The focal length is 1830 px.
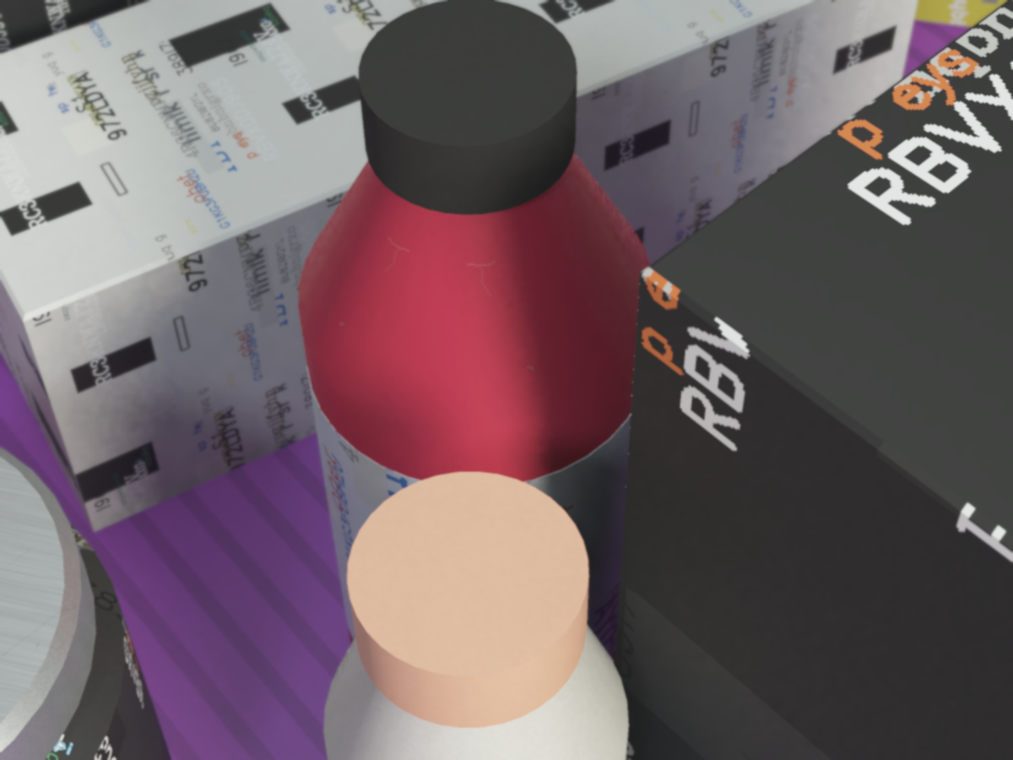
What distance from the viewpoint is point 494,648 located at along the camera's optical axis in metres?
0.22

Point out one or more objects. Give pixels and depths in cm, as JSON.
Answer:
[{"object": "bottle", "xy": [474, 287], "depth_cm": 25.9}]

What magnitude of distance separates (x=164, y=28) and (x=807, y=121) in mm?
142

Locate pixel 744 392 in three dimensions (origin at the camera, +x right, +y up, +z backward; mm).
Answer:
(27, -1, -208)

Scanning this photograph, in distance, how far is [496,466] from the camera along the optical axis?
27.5 centimetres

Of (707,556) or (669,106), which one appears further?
(669,106)

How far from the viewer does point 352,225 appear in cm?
26.8

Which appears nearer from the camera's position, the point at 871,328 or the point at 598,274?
the point at 871,328

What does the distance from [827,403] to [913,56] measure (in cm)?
29.4

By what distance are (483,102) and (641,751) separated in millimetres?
109

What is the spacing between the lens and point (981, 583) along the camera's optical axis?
193 mm

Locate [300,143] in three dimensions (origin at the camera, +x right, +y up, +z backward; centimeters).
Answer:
(-4.0, 4.6, -35.4)

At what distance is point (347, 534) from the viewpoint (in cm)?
31.1

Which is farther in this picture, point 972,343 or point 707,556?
point 707,556

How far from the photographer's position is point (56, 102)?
36.2 cm

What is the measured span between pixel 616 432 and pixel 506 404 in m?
0.03

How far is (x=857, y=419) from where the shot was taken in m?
0.20

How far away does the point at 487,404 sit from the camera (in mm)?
266
